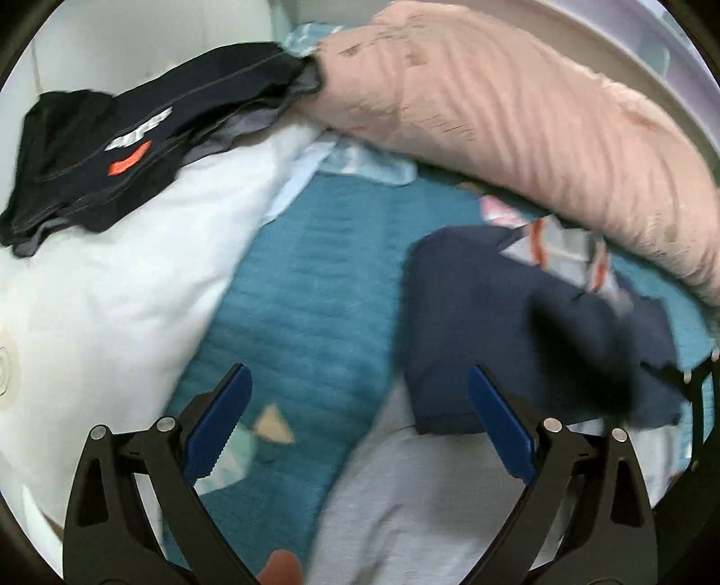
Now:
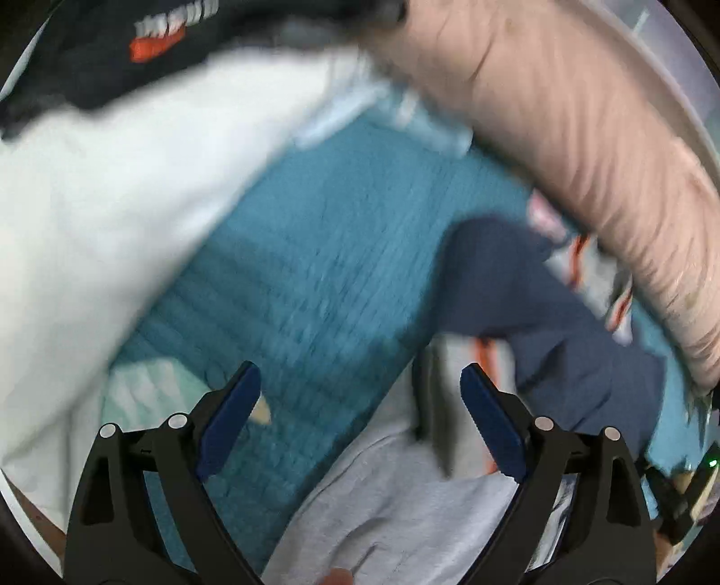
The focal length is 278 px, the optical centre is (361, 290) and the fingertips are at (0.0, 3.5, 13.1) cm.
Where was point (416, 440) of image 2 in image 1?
[415, 435]
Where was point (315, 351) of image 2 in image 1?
[318, 382]
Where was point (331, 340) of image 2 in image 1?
[330, 371]
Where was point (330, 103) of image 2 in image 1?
[284, 176]
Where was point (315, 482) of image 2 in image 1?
[335, 483]
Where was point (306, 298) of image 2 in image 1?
[303, 342]
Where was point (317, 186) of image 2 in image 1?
[292, 249]
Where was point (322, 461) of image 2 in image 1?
[340, 464]
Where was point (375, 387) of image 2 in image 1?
[372, 399]
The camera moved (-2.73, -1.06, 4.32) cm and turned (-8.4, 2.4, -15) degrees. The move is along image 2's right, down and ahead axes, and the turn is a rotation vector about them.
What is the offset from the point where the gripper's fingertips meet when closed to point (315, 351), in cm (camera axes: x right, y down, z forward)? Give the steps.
Same point in image 1: (318, 382)
Lens distortion: too large to triangulate
Depth ≈ 17.2 cm
Right of the camera = (x − centre x) × depth / focal length = (315 − 361) × 17.2 / 278 = -2.8 cm
Down from the camera = (y − centre y) × depth / focal length = (351 − 290) × 17.2 / 278 = 3.8 cm
Offset = (right, down, depth) − fingertips = (-2.8, 3.8, 17.2) − (0.0, 3.5, 13.1) = (-2.8, 0.3, 4.1) cm
Would the fingertips close on that exact spot? no
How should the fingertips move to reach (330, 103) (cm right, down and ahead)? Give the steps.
Same point in image 1: (284, 176)
Lens distortion: large, but it has little effect on this depth
With the camera's turn undone = (284, 176) rotated by (8.4, -2.4, 15) degrees = (306, 104)
Shift in x = 306 − 330 = -24 px
Pixels from centre = 306 − 361 = -55 px
Depth = (focal length × move right − pixels from centre × move ahead) / shift = (278 × (-2.73) − (-55) × 4.32) / (-24) = (-758.94 − (-237.6)) / (-24) = -521.34 / (-24) = 21.7 cm
Right of the camera ≈ -2.9 cm
Down from the camera ≈ -17.7 cm
Offset = (right, down, depth) − fingertips = (-2.9, -17.7, 21.7) − (0.0, 3.5, 13.1) = (-2.9, -21.2, 8.6) cm
Would the fingertips close on that exact spot? no
